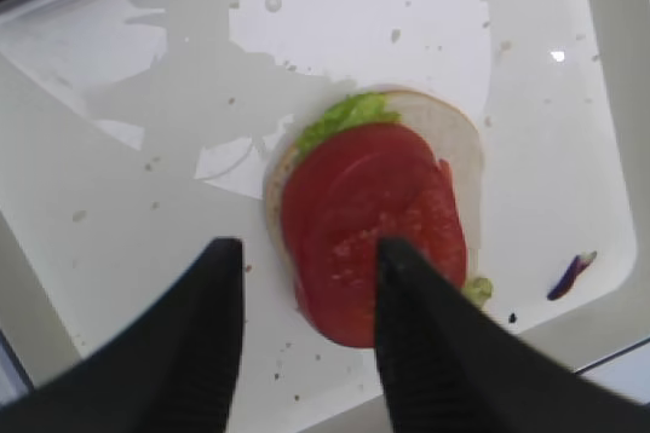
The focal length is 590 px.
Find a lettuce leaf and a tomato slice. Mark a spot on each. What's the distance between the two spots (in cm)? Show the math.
Lettuce leaf: at (357, 110), depth ≈ 20.8 cm
Tomato slice: at (357, 195), depth ≈ 20.0 cm
Difference across the image ≈ 2.9 cm
Depth difference = 20.8 − 20.0 = 0.8 cm
Straight-line distance = √(difference across the image² + depth difference²) = √(2.9² + 0.8²) = 3.0 cm
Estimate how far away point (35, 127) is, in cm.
20.8
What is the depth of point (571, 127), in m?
0.244
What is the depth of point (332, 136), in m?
0.207
